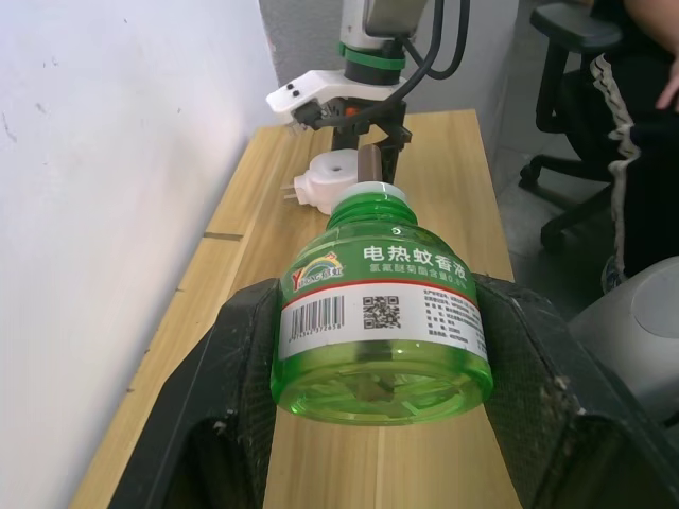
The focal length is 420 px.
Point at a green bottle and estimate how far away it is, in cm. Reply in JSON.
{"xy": [380, 347], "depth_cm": 6.6}
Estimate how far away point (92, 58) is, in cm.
31.4
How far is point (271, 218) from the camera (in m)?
0.427
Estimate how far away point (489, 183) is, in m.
0.407
